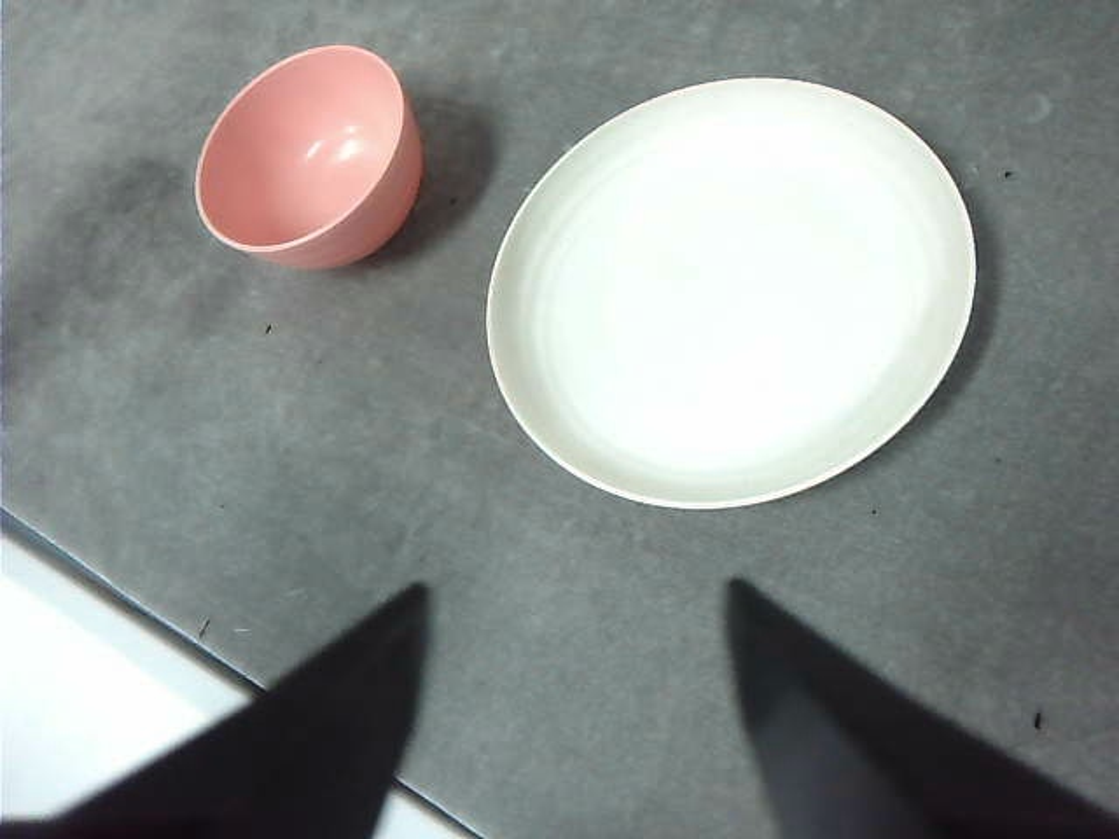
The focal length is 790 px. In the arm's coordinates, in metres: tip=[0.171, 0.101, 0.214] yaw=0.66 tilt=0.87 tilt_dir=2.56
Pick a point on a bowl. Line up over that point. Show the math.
Bowl: pixel (310, 158)
Where the gripper would land: (760, 711)
Gap right in the picture ≈ -0.218 m
Gap up in the picture ≈ 0.295 m
Picture right, in the arm's axes = (cos(yaw), sin(yaw)) = (cos(0.66), sin(0.66)) = (0.790, 0.613)
Picture up, in the arm's axes = (-sin(yaw), cos(yaw)) = (-0.613, 0.790)
Move = gap right × picture right + gap up × picture up = -0.218 × (0.790, 0.613) + 0.295 × (-0.613, 0.790) = (-0.353, 0.099) m
Goal = tip + move = (0.171, 0.101) + (-0.353, 0.099) = (-0.182, 0.200) m
Length of the move = √((-0.353)² + 0.099²) = 0.367 m
Lined up to begin with (within 0.02 m)? 0.367 ≥ 0.02, so no
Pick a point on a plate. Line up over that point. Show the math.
Plate: pixel (731, 289)
Where the gripper would land: (760, 711)
Gap right in the picture ≈ 0.006 m (measured parallel to the ground, though from here the point appears left of the landing spot)
Gap up in the picture ≈ 0.174 m
Picture right, in the arm's axes = (cos(yaw), sin(yaw)) = (cos(0.66), sin(0.66)) = (0.790, 0.613)
Picture up, in the arm's axes = (-sin(yaw), cos(yaw)) = (-0.613, 0.790)
Move = gap right × picture right + gap up × picture up = 0.006 × (0.790, 0.613) + 0.174 × (-0.613, 0.790) = (-0.102, 0.141) m
Goal = tip + move = (0.171, 0.101) + (-0.102, 0.141) = (0.069, 0.242) m
Length of the move = √((-0.102)² + 0.141²) = 0.174 m
Lined up to begin with (within 0.02 m)? 0.174 ≥ 0.02, so no
